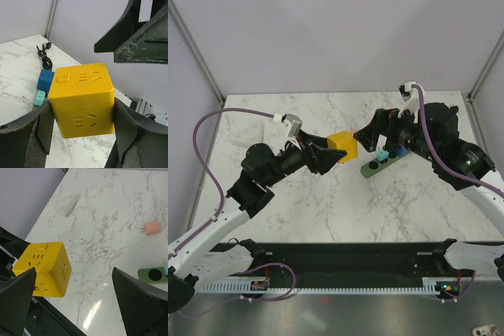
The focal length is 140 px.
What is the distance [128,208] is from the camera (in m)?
0.58

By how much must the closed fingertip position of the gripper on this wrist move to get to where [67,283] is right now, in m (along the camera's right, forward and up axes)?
(-0.014, 0.058, -0.026)

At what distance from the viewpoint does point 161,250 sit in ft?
1.55

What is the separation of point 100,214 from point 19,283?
568 millimetres

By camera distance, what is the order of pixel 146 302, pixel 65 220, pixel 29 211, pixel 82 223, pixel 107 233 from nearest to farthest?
pixel 146 302
pixel 107 233
pixel 82 223
pixel 65 220
pixel 29 211

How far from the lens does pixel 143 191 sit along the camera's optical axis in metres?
0.58

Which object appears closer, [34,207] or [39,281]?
[39,281]

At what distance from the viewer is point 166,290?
0.43 metres

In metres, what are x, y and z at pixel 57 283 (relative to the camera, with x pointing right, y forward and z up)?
(-0.035, 0.177, -0.041)

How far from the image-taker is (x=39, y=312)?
56.5 centimetres

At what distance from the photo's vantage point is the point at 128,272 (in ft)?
1.61

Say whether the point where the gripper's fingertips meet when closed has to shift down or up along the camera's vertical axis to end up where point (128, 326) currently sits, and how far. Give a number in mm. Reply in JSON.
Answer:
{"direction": "down", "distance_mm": 36}

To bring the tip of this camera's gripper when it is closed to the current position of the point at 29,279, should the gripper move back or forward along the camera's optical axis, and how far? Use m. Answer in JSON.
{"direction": "back", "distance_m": 0.022}

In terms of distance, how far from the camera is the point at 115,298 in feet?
1.57

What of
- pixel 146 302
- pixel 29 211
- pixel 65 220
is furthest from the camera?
pixel 29 211

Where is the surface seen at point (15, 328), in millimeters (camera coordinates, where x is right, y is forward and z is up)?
(-50, 96, -56)

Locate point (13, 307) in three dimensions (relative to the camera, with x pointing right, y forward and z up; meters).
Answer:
(-0.050, 0.093, -0.039)

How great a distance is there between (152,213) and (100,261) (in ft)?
0.86

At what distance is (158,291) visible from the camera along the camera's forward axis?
0.282ft

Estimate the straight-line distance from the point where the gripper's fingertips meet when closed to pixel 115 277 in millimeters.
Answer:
44

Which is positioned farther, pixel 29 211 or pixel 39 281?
pixel 29 211

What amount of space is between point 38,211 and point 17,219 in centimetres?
15.0

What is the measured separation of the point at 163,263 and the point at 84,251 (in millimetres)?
291

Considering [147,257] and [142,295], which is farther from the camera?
[147,257]

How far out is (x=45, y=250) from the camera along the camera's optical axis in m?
0.19

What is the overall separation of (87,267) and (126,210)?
0.947 ft

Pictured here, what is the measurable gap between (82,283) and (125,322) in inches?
17.28
